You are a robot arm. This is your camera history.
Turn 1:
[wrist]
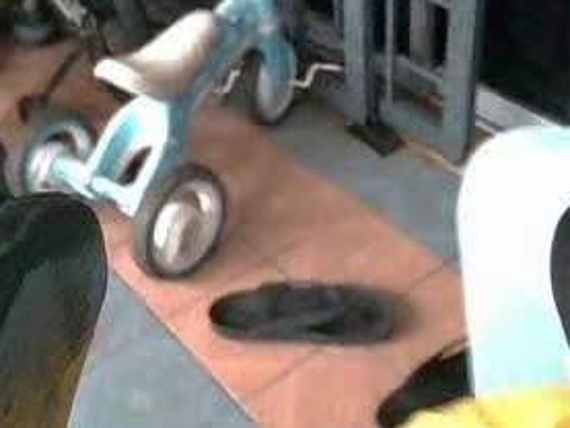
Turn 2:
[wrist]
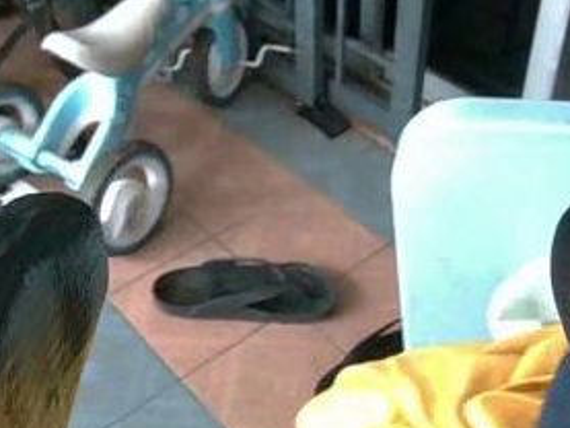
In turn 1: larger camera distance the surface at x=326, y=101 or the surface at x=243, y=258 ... surface at x=326, y=101
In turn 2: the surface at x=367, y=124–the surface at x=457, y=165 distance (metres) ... 0.92
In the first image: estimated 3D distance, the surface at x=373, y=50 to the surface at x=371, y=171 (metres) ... 0.18
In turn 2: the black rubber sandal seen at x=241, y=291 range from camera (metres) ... 1.08
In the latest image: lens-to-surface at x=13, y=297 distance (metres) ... 0.07
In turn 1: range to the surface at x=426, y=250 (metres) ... 1.15
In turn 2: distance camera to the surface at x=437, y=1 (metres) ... 1.26
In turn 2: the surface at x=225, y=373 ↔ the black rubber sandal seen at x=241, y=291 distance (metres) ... 0.11
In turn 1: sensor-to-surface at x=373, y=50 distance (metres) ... 1.24
